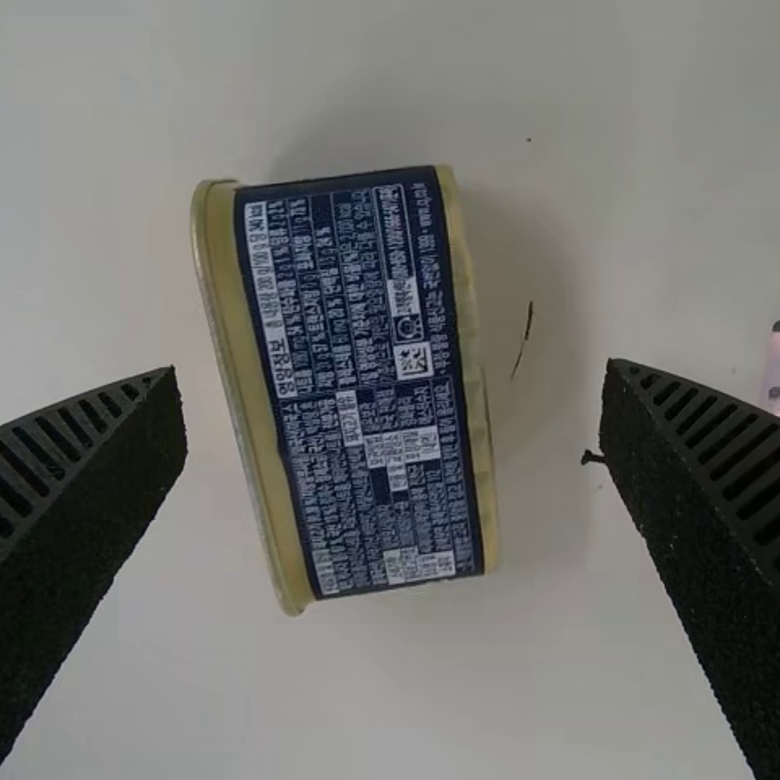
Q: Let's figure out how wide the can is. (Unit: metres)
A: 0.050 m or so.
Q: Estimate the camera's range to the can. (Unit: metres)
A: The camera is 0.127 m from the can.
